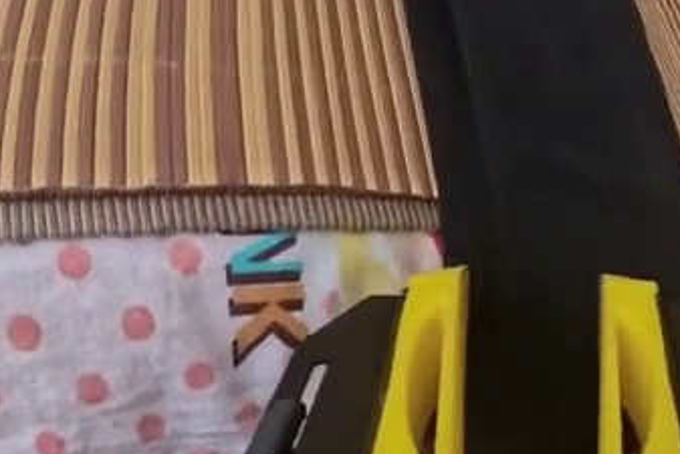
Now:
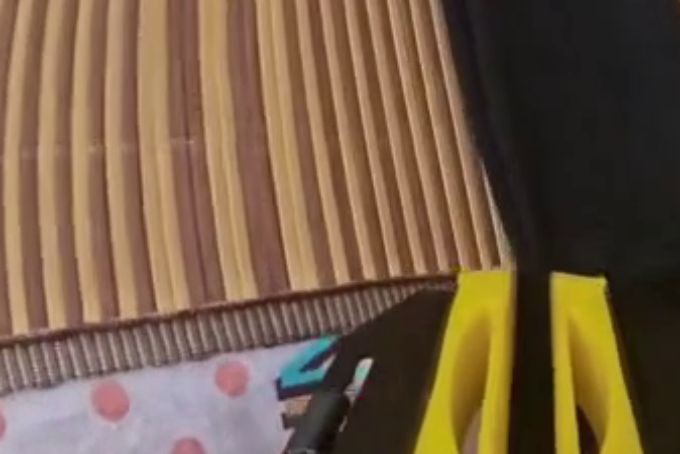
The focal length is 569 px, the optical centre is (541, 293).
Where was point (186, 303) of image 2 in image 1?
[153, 182]
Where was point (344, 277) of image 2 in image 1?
[298, 179]
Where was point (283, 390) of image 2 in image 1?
[232, 276]
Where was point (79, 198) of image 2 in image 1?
[73, 94]
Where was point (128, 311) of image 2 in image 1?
[101, 183]
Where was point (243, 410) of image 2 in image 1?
[193, 289]
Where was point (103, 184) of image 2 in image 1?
[94, 86]
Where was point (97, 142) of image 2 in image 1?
[94, 54]
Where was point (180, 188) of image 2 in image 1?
[159, 95]
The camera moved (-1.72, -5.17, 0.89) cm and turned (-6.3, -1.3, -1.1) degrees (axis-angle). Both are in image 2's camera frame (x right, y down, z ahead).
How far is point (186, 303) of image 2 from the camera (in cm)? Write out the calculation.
Same point in image 1: (153, 182)
Lens distortion: too large to triangulate
Depth by eye ≈ 13.1 cm
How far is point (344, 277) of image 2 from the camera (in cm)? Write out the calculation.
Same point in image 1: (298, 179)
Lens distortion: too large to triangulate
Depth by eye ≈ 16.0 cm
